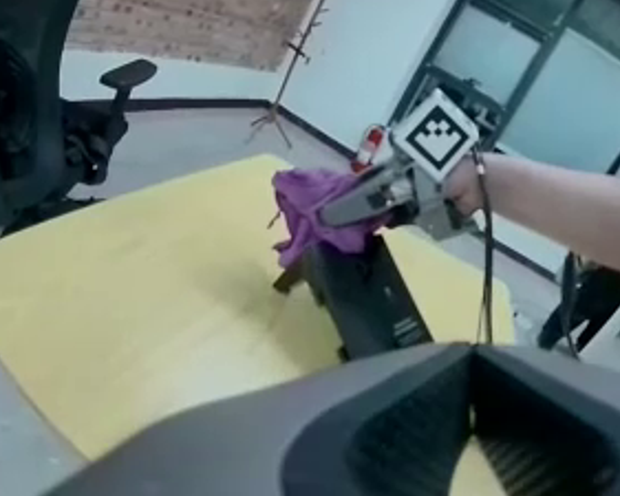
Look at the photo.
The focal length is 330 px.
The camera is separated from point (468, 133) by 29cm.
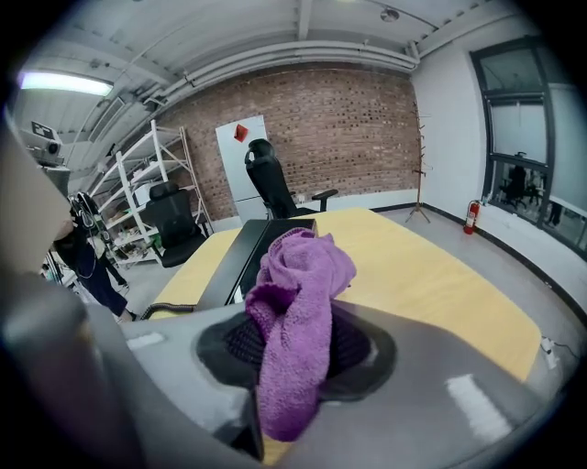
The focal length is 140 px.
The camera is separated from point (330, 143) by 168cm.
